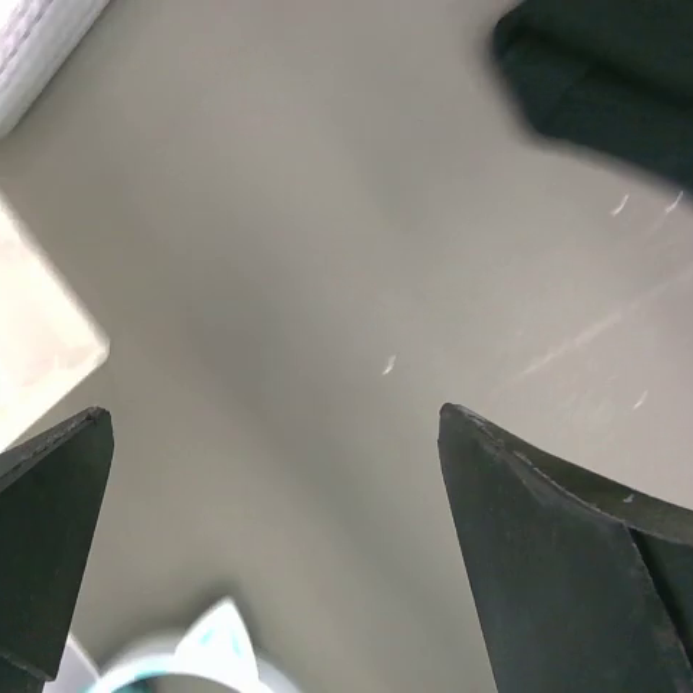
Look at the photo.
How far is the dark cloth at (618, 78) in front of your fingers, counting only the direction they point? approximately 14.9 centimetres
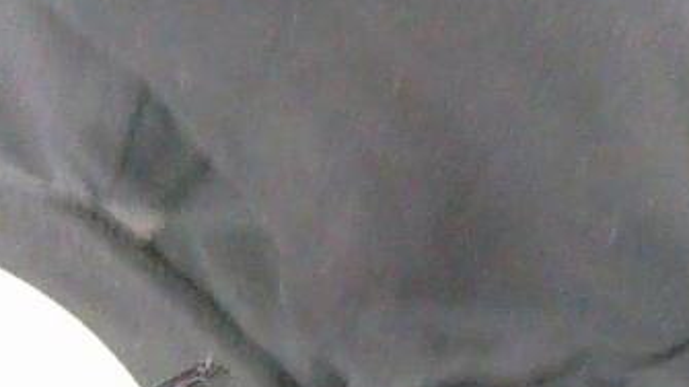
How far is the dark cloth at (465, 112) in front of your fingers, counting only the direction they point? approximately 1.1 centimetres
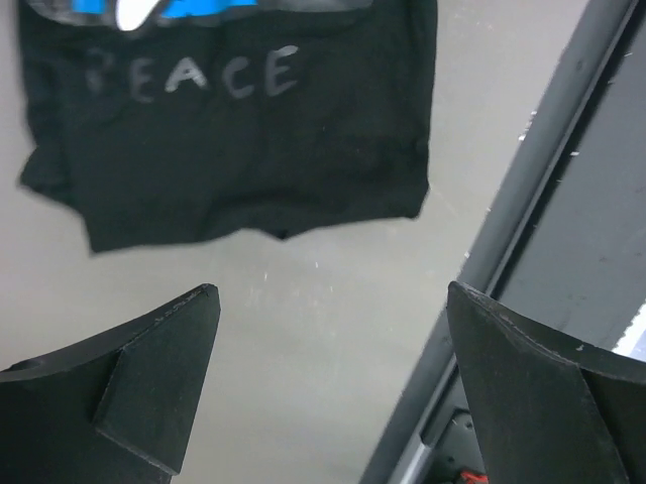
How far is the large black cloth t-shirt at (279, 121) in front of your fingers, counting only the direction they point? approximately 13.3 centimetres
